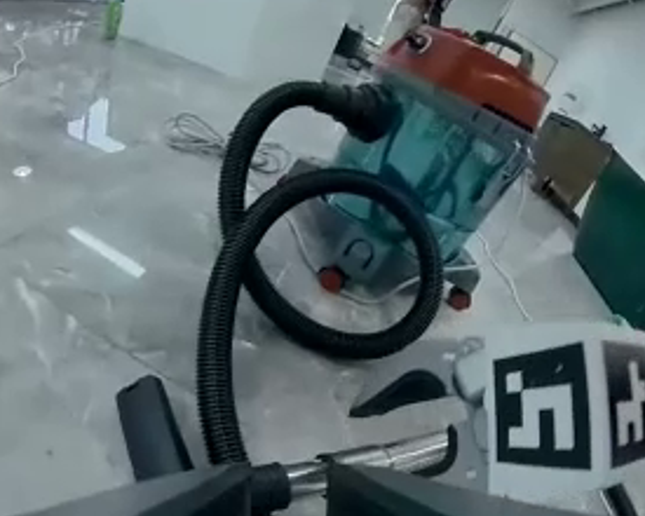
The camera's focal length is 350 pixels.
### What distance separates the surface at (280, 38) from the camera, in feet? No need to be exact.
5

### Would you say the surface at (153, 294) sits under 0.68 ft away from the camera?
no

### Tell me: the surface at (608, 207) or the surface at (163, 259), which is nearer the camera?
surface at (163, 259)

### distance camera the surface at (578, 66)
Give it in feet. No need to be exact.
15

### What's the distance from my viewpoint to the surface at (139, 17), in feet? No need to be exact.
5

